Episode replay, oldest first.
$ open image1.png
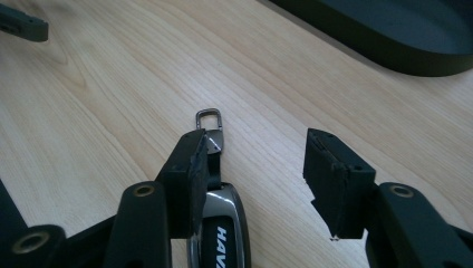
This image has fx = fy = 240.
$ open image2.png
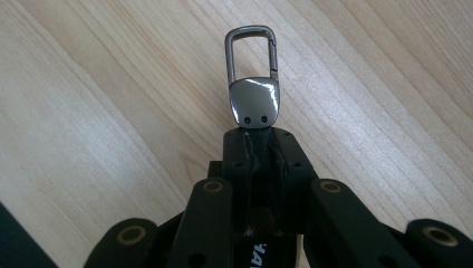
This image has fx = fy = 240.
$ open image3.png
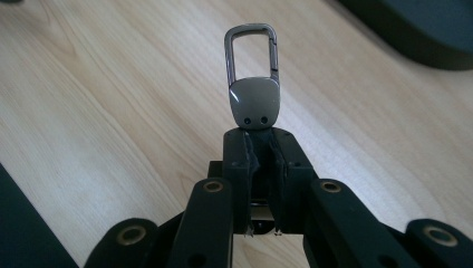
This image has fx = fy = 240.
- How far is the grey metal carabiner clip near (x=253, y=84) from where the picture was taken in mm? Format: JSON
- {"estimate_mm": 98}
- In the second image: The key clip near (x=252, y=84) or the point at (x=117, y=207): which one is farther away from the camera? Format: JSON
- {"estimate": "point at (x=117, y=207)"}
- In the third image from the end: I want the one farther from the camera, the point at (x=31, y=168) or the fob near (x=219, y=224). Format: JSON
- {"estimate": "point at (x=31, y=168)"}
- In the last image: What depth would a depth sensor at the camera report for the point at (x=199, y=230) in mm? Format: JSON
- {"estimate_mm": 56}
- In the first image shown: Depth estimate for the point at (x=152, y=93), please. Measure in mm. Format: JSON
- {"estimate_mm": 224}
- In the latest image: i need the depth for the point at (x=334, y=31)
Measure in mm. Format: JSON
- {"estimate_mm": 211}
